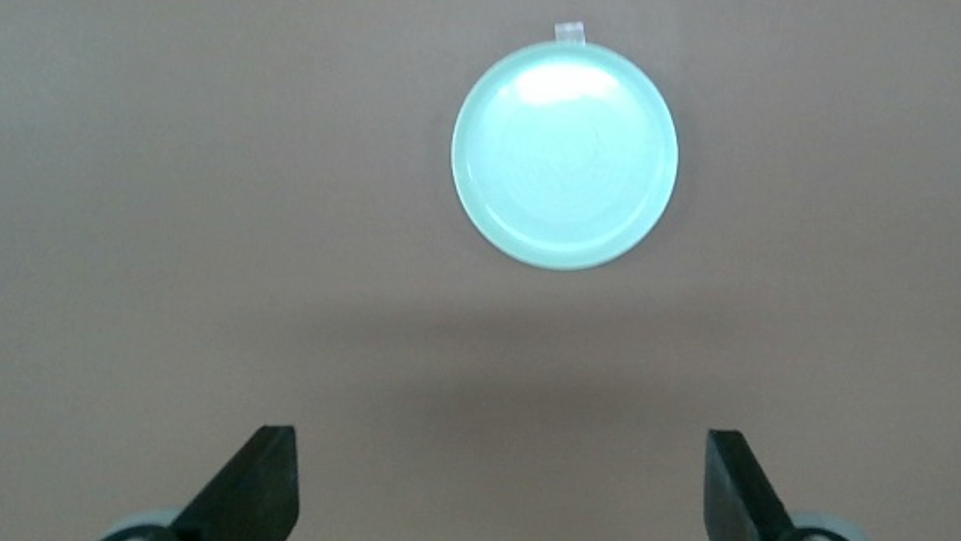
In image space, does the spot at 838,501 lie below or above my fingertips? The spot at 838,501 appears below the fingertips in the photo.
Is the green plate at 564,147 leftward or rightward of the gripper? It's right for the green plate at 564,147.
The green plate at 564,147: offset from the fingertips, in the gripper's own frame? Move the gripper 2.4 centimeters right, 5.5 centimeters up and 42.2 centimeters forward.
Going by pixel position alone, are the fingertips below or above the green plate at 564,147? In the picture, the fingertips are below the green plate at 564,147.
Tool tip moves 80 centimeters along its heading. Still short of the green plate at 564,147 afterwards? no
